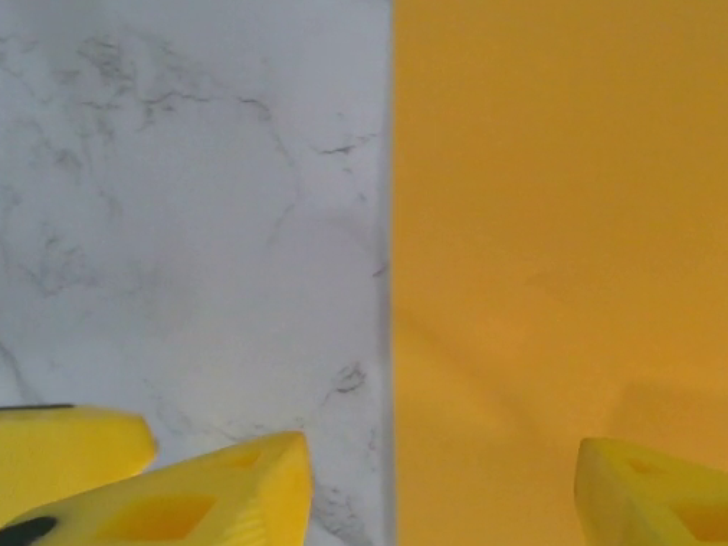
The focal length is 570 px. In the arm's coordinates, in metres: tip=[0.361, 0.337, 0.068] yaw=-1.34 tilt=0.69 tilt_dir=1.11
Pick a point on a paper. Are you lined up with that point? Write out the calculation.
Paper: at (596, 46)
Spot straight below the gripper: (564, 391)
Offset right in the picture: about 0.009 m
Offset up in the picture: about 0.081 m
Picture right, in the arm's axes = (cos(yaw), sin(yaw)) = (cos(-1.34), sin(-1.34)) = (0.229, -0.973)
Picture up, in the arm's axes = (-sin(yaw), cos(yaw)) = (0.973, 0.229)
Move = offset right * picture right + offset up * picture up = 0.009 * (0.229, -0.973) + 0.081 * (0.973, 0.229) = (0.081, 0.010) m
Goal = tip + move = (0.361, 0.337) + (0.081, 0.010) = (0.442, 0.347) m
Length of the move = sqrt(0.081^2 + 0.010^2) = 0.082 m
Lined up (within 0.02 m)? 0.082 >= 0.02, so no
